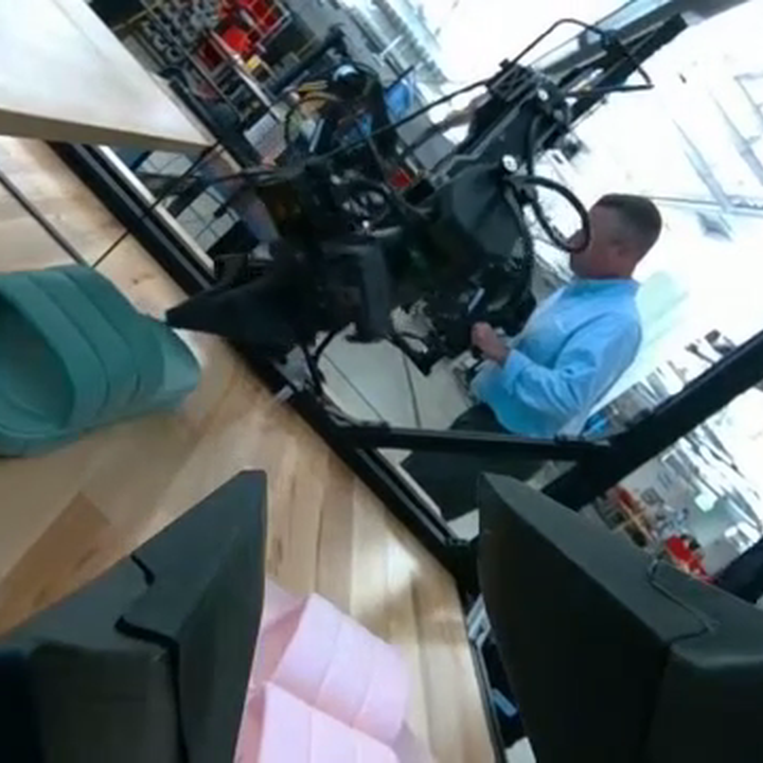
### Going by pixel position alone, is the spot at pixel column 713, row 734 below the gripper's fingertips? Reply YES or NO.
YES.

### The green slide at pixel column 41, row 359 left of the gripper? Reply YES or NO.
YES

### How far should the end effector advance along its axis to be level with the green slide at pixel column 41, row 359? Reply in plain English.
I'd say 20.9 cm.

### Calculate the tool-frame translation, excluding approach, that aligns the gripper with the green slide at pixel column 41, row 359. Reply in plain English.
It's 14.2 cm left and 4.2 cm down.

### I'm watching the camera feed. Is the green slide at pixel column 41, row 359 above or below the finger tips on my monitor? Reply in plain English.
In the image, the green slide at pixel column 41, row 359 is above the finger tips.

